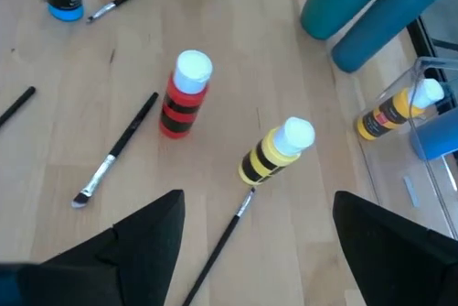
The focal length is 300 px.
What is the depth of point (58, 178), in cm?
25.5
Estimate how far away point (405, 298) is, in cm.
6.9
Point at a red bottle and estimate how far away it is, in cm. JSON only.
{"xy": [190, 76], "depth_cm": 22.1}
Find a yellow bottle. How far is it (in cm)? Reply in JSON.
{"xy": [388, 114], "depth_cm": 34.6}
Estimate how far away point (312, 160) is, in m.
0.351
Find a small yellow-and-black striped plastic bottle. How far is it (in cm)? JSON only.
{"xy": [289, 139], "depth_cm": 23.2}
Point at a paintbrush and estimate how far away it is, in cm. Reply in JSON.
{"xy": [80, 201], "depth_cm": 24.7}
